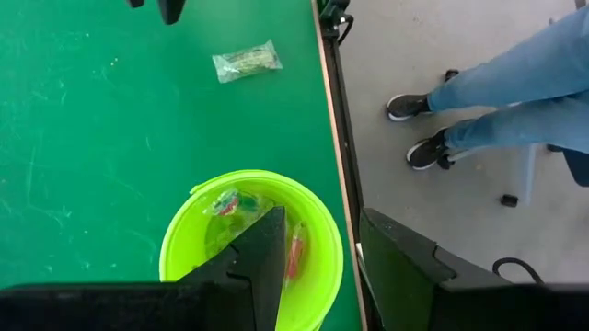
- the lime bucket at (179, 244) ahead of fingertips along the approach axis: 116 mm
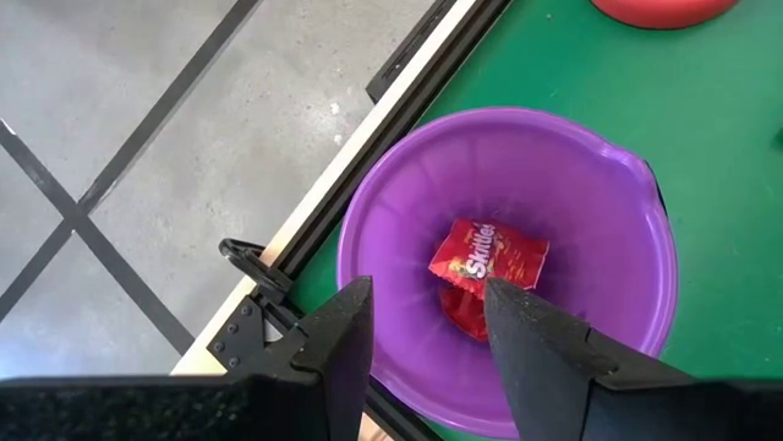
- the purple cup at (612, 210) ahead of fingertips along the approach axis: 108 mm
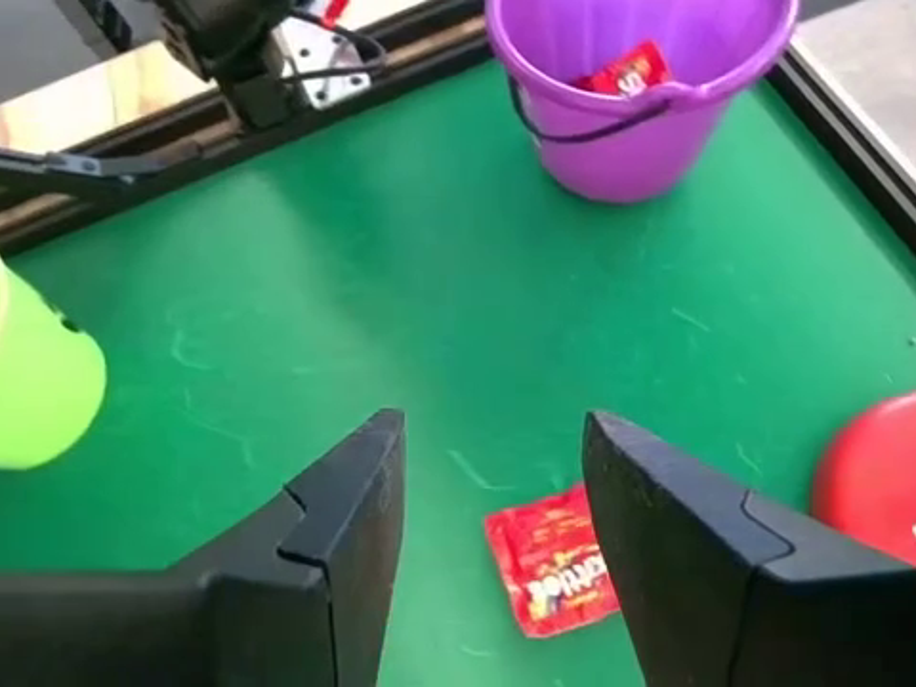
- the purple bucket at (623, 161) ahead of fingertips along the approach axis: 293 mm
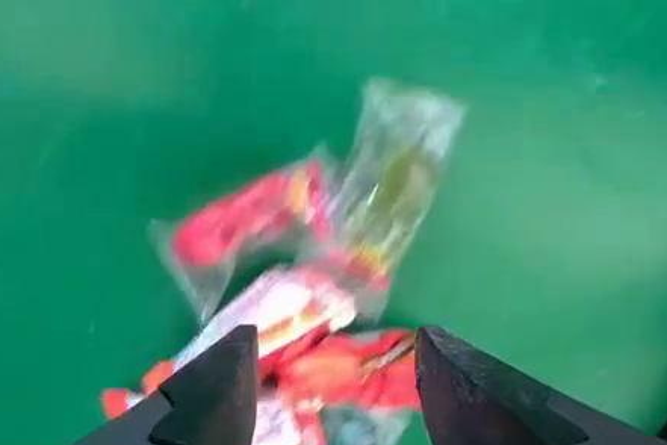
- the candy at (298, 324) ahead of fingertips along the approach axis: 59 mm
